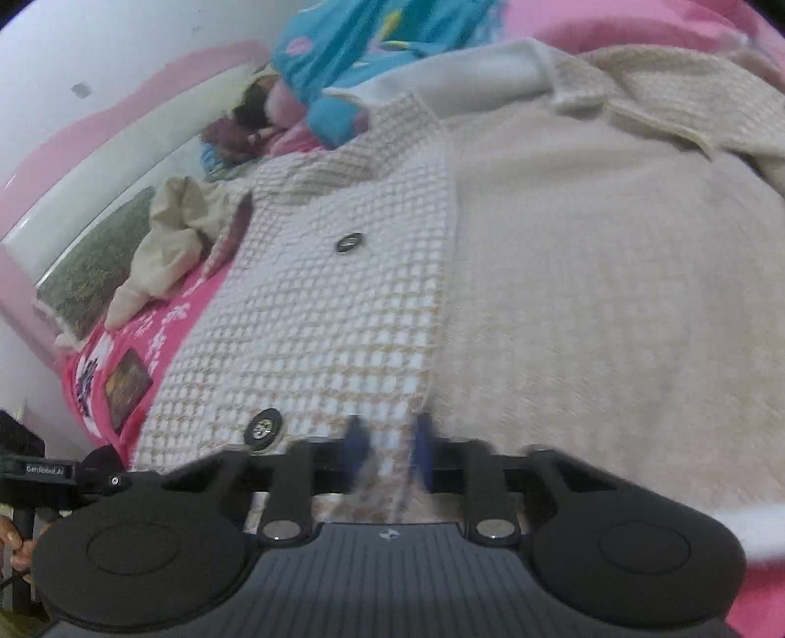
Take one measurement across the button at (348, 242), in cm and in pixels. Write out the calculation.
Physical size ≈ 2.6 cm
Opposite edges: (336, 249), (363, 235)
Size in the image = √((363 - 336)² + (249 - 235)²) = 30 px
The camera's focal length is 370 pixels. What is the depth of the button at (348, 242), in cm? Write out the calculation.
Distance = focal length × physical size / size in the image = 370 × 2.6 / 30 = 32.1 cm
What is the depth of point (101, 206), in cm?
78.9
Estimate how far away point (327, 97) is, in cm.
49.9
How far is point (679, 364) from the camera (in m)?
0.122
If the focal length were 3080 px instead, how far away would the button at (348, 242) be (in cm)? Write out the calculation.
Distance = focal length × physical size / size in the image = 3080 × 2.6 / 30 = 266.9 cm
